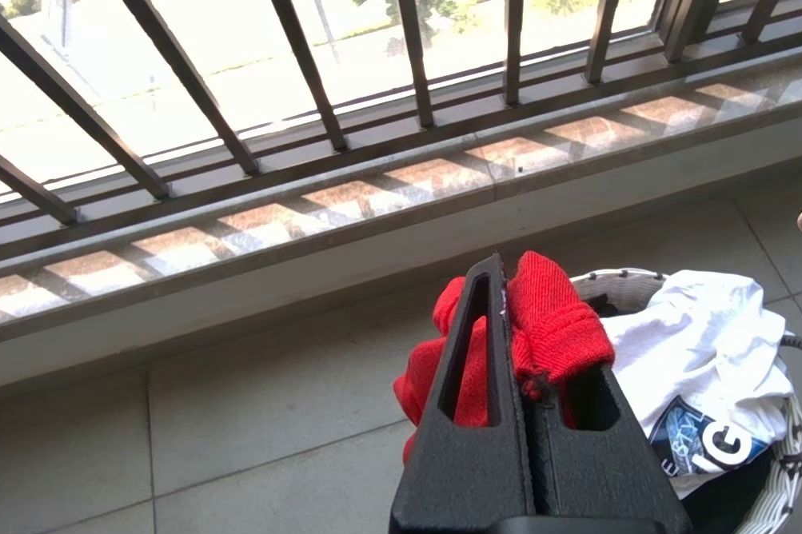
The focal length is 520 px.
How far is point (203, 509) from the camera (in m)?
0.851
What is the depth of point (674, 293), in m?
0.583
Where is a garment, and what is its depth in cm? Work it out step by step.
Pixel: (705, 384)
Endpoints: (663, 284), (757, 455)
Apparent span = √((757 − 663)² + (455 − 284)²) = 195 px
Real span ≈ 19.8 cm
Distance from the camera = focal length × real span ÷ apparent span = 520 × 19.8 ÷ 195 = 52.8 cm
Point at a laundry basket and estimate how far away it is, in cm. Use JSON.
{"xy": [627, 284], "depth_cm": 62.6}
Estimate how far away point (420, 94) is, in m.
0.670
